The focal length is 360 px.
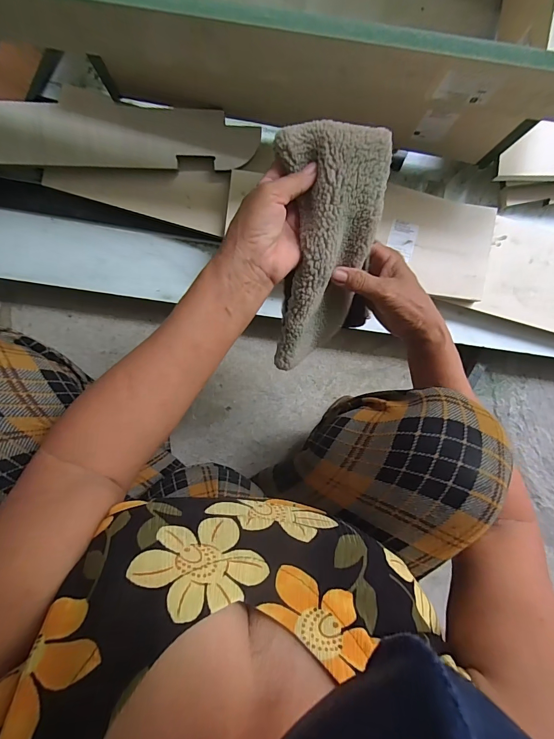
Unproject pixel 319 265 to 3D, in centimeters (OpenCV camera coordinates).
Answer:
(3.7, -8.9, 30.9)

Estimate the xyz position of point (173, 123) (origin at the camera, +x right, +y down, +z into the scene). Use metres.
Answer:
(-0.138, -0.328, 0.479)

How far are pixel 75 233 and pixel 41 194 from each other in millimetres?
61

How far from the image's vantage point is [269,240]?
0.287m

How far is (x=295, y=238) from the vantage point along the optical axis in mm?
316

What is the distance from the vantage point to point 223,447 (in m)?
0.638

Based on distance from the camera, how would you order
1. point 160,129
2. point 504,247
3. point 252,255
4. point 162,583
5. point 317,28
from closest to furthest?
point 162,583, point 252,255, point 317,28, point 160,129, point 504,247

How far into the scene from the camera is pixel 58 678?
0.145 metres

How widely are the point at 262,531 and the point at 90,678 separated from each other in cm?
11.2

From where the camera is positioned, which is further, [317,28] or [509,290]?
[509,290]

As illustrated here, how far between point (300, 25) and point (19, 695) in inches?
19.16

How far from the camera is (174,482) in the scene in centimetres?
36.6

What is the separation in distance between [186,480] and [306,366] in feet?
1.054

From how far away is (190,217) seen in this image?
507 millimetres

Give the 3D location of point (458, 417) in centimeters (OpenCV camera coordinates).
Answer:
(12.6, 3.3, 25.0)

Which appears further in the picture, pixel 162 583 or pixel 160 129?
pixel 160 129

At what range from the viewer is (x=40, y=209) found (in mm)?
517

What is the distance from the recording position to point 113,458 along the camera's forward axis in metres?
0.278

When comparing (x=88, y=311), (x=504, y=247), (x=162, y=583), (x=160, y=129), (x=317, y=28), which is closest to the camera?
(x=162, y=583)

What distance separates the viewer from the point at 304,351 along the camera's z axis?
1.330ft

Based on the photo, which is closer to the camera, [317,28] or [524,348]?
[317,28]

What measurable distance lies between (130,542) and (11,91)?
577mm

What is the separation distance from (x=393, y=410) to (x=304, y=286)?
131 millimetres
